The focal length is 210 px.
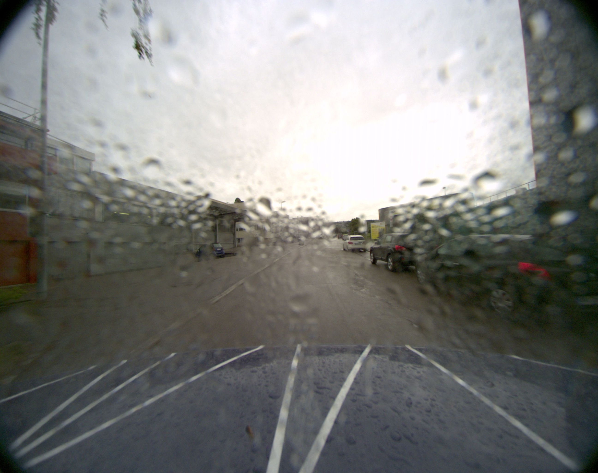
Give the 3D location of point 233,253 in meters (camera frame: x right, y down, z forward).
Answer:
(-7.19, 1.54, 22.68)

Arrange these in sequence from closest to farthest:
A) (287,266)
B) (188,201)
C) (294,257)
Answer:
1. (287,266)
2. (294,257)
3. (188,201)

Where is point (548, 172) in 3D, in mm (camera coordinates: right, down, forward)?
(11025, -2944, 9340)

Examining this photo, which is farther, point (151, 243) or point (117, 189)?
point (151, 243)

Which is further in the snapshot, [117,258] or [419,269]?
[117,258]

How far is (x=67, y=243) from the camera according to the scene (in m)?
14.4

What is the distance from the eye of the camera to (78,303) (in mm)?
5498

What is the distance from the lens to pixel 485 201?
19.7m

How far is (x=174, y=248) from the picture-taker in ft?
74.2

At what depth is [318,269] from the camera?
10.1 metres

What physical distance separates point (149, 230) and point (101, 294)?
16.1 meters

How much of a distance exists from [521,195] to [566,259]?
45.9 ft

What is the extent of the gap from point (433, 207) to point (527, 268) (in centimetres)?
5034

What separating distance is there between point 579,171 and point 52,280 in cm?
2840

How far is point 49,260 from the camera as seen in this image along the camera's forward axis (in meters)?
13.6

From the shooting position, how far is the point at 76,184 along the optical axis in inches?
588

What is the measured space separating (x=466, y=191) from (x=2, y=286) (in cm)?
5967

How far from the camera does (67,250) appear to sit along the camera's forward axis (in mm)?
14452

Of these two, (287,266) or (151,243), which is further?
(151,243)

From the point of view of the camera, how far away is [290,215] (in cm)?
7062

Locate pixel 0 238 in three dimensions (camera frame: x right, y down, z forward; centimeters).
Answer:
(-1607, -3, 1126)

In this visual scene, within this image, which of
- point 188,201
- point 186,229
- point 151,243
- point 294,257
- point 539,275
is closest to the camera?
point 539,275

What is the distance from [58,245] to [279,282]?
16667 mm
